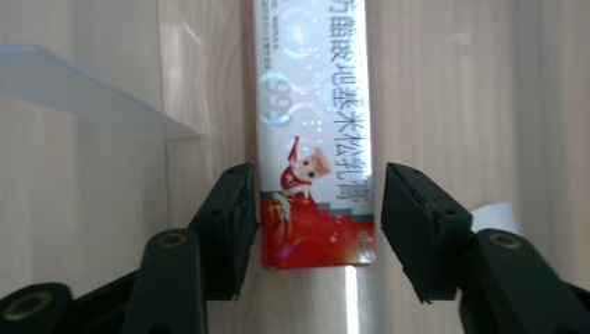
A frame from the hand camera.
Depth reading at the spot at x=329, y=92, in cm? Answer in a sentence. The distance from the camera to the spot at x=329, y=92 comes out to 10.4 centimetres.
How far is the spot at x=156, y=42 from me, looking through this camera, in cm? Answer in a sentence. As far as I can tell, the spot at x=156, y=42 is 12.5 centimetres from the camera.
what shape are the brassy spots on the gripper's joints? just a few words round, like little circles
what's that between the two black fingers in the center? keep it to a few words a small cardboard box
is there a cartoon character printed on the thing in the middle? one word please yes
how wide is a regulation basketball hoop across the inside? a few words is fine 18 inches, about 46 cm
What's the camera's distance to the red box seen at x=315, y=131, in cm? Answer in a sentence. Seen from the camera, the red box seen at x=315, y=131 lies at a depth of 10.4 centimetres.
